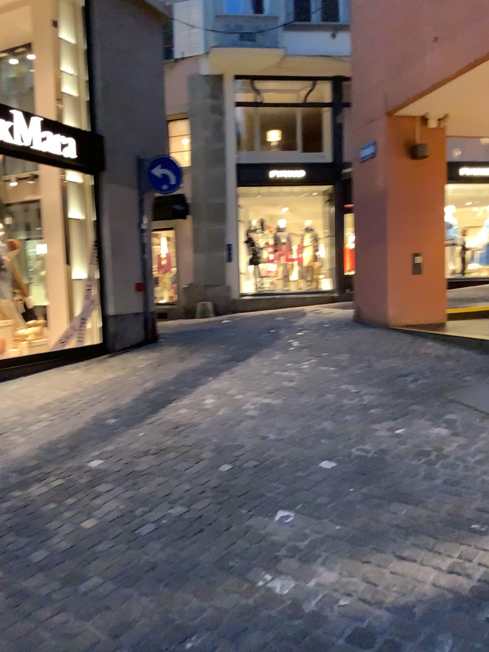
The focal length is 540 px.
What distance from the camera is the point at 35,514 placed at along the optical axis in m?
2.89

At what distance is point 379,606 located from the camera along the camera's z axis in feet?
6.10

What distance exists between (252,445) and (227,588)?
1515 millimetres

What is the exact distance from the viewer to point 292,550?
2.28 meters

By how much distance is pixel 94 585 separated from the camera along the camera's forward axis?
2182mm

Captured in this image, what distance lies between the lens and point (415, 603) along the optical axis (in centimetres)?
185

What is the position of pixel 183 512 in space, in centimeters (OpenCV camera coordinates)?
(-30, 98, 273)

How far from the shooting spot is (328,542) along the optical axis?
2307mm

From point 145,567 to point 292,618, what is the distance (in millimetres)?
716

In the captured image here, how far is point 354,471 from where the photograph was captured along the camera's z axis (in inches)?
119

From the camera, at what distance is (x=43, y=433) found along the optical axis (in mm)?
4289

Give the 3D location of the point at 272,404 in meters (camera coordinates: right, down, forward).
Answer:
(0.24, 0.71, 4.47)

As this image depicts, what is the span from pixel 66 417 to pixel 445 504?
3.25m

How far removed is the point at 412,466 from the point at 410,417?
874mm

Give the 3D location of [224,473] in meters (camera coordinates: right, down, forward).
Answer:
(-0.11, 0.90, 3.15)

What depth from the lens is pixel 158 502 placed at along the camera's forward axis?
2881 millimetres
